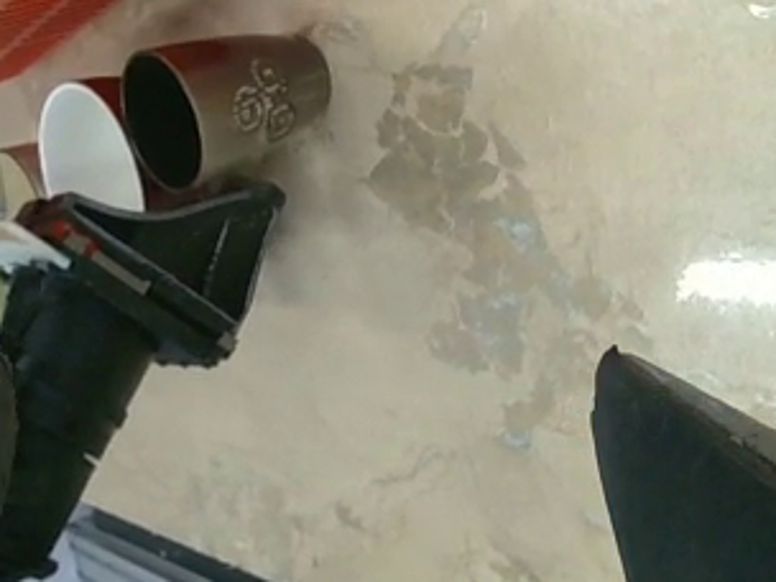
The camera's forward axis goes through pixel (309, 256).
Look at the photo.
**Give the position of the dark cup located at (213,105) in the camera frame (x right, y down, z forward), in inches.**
-1.6, -2.6, 17.2

